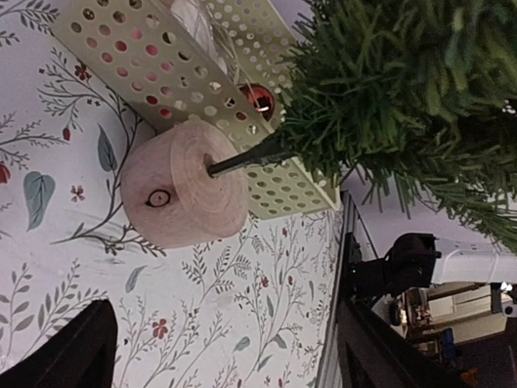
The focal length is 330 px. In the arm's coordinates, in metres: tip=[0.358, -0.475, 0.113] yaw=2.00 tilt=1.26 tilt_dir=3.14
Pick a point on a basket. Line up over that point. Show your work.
Basket: pixel (114, 25)
Going straight down, the gripper lands at: (65, 319)
Offset right in the picture ≈ -0.038 m (as if seen from straight overhead; perspective puts the point's pixel right of the landing spot)
Offset up in the picture ≈ 0.159 m
Picture right, in the arm's axes = (cos(yaw), sin(yaw)) = (cos(2.00), sin(2.00)) = (-0.416, 0.909)
Picture up, in the arm's axes = (-sin(yaw), cos(yaw)) = (-0.909, -0.416)
Move = offset right * picture right + offset up * picture up = -0.038 * (-0.416, 0.909) + 0.159 * (-0.909, -0.416) = (-0.129, -0.101) m
Target = tip + move = (0.358, -0.475) + (-0.129, -0.101) = (0.229, -0.576) m
Length of the move = sqrt((-0.129)^2 + (-0.101)^2) = 0.164 m
Already lined up (within 0.02 m)? 0.164 >= 0.02, so no
